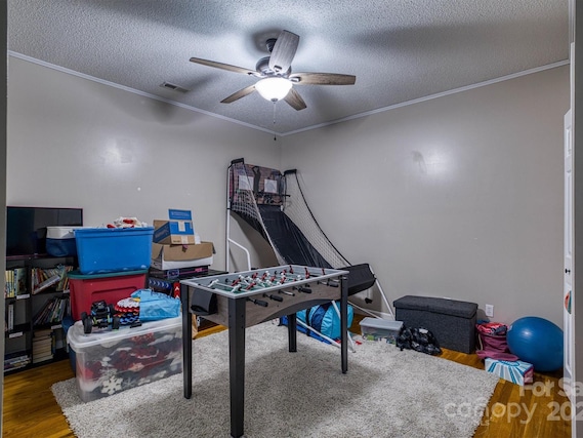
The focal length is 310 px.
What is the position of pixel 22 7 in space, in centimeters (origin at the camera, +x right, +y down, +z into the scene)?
(-180, -141, 208)

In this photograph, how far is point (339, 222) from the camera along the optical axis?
429 centimetres

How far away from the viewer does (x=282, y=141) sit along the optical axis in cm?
507

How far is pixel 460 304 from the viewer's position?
120 inches

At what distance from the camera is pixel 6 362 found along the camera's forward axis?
249 centimetres

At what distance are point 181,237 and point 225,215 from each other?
1.07 metres

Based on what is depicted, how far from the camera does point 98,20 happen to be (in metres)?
2.23

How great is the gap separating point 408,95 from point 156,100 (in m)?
2.90

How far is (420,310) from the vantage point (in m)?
3.08

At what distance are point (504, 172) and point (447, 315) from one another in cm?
150

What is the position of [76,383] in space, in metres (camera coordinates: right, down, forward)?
(-1.59, 1.21, 2.30)

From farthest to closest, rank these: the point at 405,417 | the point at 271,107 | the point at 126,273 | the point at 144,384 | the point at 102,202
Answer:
the point at 271,107 > the point at 102,202 > the point at 126,273 > the point at 144,384 > the point at 405,417

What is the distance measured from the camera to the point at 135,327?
2317 millimetres

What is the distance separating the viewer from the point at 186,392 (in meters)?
2.10

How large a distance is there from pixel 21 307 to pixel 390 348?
3.27m

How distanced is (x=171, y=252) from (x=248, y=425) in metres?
1.91

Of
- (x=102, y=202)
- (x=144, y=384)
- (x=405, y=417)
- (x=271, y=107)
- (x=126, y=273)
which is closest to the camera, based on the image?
(x=405, y=417)

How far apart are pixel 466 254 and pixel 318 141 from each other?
2.51 metres

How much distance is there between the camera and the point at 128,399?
6.89ft

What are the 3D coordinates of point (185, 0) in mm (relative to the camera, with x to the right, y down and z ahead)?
(-687, -1424, 2017)

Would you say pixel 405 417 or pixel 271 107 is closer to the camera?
pixel 405 417

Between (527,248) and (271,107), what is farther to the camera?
(271,107)

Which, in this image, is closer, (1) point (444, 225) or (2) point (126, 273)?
(2) point (126, 273)
